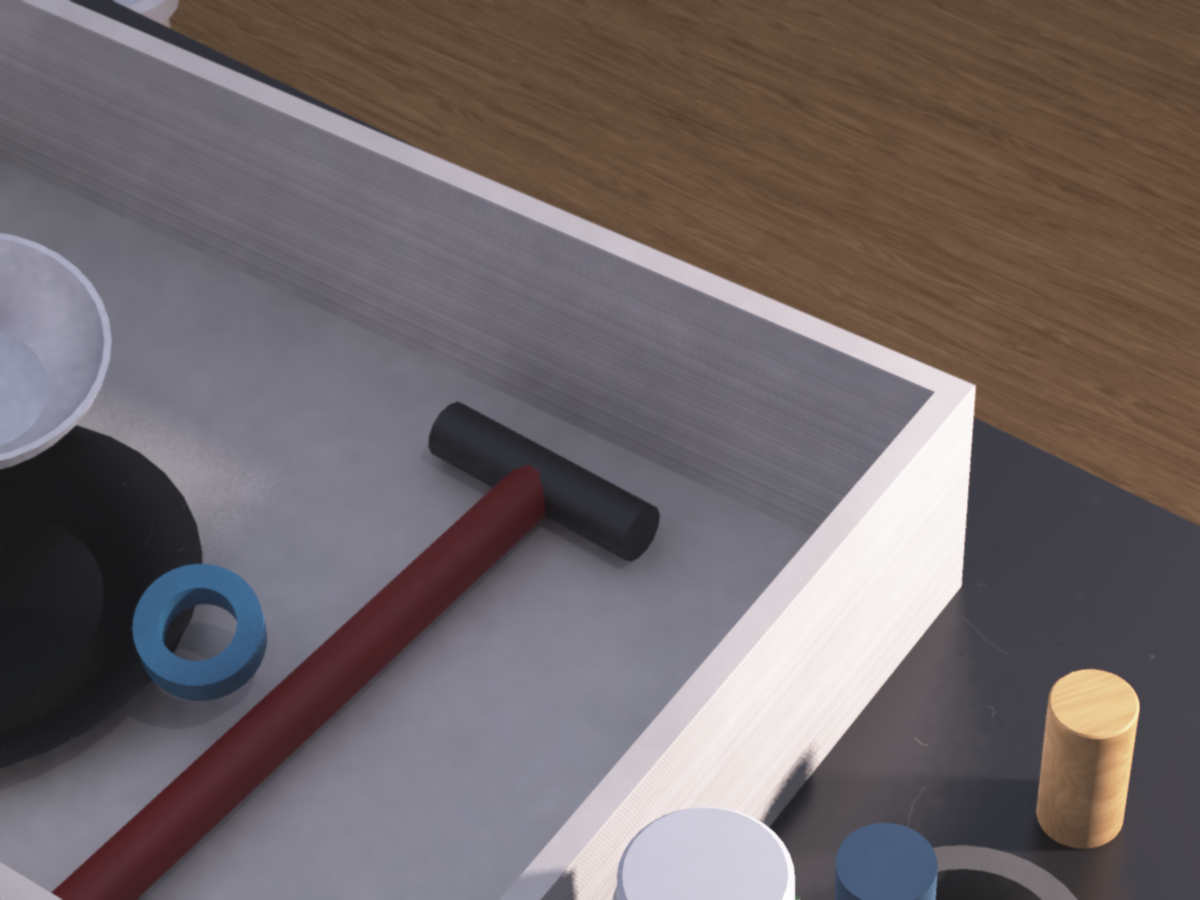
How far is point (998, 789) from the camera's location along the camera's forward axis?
114.6 cm

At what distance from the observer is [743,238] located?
278.6cm

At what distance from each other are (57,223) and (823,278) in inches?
55.61

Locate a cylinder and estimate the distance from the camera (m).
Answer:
[1086,758], 1.083 m

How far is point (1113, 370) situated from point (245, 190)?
1.447 meters

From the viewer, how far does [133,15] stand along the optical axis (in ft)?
5.047

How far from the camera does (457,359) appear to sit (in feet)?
4.332

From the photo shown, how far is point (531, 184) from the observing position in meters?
2.857

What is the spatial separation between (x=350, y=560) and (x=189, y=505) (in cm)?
8.3

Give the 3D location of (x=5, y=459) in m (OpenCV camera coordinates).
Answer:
(-0.241, 0.004, 1.154)

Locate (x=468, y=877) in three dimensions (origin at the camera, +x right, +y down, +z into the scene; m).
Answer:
(-0.052, 0.169, 1.123)

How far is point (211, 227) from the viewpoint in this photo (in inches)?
54.10

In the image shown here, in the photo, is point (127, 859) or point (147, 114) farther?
point (147, 114)

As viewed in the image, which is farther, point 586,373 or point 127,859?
point 586,373

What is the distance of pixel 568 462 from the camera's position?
124.7cm

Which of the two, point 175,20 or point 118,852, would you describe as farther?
point 175,20

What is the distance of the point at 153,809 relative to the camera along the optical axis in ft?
3.679

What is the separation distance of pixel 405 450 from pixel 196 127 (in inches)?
7.27
